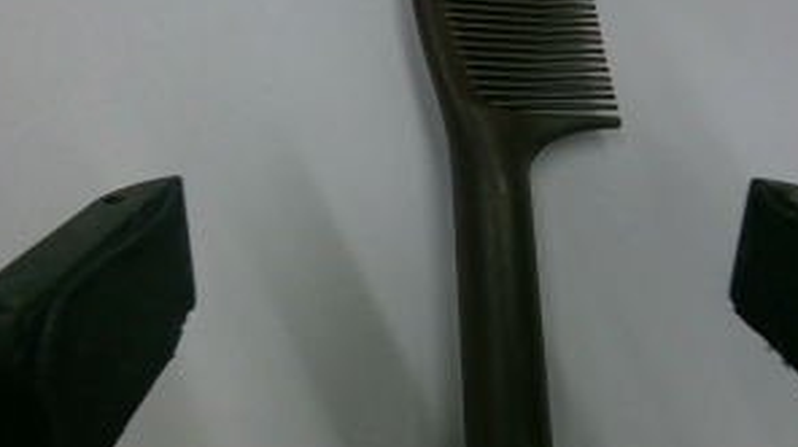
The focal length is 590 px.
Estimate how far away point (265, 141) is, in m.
0.15
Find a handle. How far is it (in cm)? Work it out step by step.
Position in the image: (502, 324)
Endpoints: (462, 317), (540, 313)
Apparent size = √((540 - 462)² + (317 - 313)²) = 78 px
True size ≈ 1.8 cm
Distance from the camera = focal length × true size / apparent size = 590 × 1.8 / 78 = 13.6 cm
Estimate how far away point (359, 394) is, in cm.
13.6
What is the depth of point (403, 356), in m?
0.14
